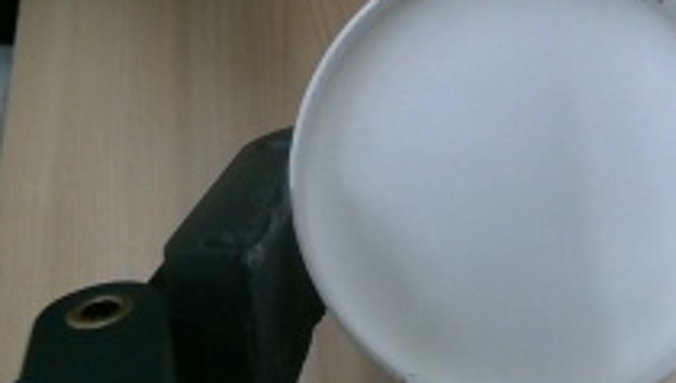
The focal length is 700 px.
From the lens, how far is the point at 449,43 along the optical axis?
0.269 feet

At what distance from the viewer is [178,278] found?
7.4cm

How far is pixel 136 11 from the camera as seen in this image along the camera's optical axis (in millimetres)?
301

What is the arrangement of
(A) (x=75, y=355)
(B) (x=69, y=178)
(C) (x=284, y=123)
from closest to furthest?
(A) (x=75, y=355) < (C) (x=284, y=123) < (B) (x=69, y=178)

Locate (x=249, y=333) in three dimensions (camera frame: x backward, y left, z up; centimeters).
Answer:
(-7.4, 0.8, -1.4)

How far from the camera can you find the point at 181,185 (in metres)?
0.26

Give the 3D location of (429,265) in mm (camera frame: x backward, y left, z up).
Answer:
(-80, -11, -8)

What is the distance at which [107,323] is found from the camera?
0.236ft

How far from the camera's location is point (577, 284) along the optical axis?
0.251ft

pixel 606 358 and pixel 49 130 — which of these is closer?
pixel 606 358

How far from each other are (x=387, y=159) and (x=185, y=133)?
0.632 feet

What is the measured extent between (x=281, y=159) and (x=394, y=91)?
0.02m

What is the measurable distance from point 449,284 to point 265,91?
191 millimetres

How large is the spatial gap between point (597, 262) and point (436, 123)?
0.96 inches

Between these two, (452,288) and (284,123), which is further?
(284,123)

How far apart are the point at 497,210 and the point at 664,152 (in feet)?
0.07

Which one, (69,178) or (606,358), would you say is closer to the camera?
(606,358)

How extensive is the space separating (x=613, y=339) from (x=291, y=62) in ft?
0.67

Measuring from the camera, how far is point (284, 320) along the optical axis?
81 mm

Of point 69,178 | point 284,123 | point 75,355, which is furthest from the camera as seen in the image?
point 69,178

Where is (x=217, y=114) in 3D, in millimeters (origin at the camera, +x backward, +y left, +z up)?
(-263, 42, 28)

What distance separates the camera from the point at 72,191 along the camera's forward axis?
0.889 feet

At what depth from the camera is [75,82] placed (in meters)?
0.29
